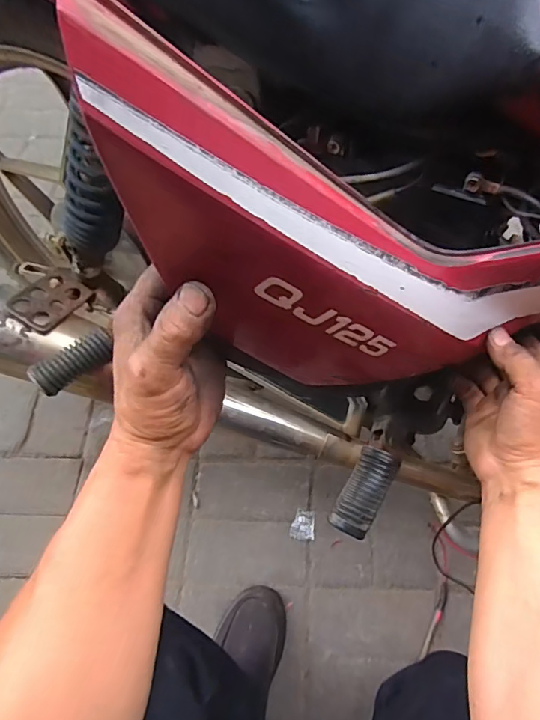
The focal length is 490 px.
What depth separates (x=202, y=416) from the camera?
331 mm

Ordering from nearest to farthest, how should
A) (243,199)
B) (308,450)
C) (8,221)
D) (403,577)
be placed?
(243,199) < (308,450) < (403,577) < (8,221)

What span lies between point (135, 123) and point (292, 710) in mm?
750

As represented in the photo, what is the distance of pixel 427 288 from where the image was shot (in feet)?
0.970

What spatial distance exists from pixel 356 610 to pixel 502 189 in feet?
2.079

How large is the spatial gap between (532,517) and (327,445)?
29.9cm

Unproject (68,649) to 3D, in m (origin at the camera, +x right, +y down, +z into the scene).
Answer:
(-0.105, 0.156, 0.274)

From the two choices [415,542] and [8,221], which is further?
[8,221]

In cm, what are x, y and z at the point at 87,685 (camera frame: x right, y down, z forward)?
(-9.6, 17.7, 27.3)

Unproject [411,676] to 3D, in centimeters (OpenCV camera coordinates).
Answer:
(16.1, 35.7, 51.6)

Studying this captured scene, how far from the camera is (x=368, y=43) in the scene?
29.8 centimetres

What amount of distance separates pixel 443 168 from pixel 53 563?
351 millimetres

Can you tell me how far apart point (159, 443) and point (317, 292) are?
12.9cm

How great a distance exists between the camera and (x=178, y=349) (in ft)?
0.889

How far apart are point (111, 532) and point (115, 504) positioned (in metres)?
0.016

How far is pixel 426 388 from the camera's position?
0.498 meters

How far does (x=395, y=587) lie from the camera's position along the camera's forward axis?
2.375ft

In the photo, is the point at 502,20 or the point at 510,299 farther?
the point at 510,299

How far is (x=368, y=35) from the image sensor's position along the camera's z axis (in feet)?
0.969

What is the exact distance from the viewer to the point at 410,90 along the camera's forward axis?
303mm

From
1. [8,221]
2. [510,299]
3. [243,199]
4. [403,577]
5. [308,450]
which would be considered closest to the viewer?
[243,199]

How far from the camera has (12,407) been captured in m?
0.972

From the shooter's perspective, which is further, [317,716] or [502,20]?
[317,716]
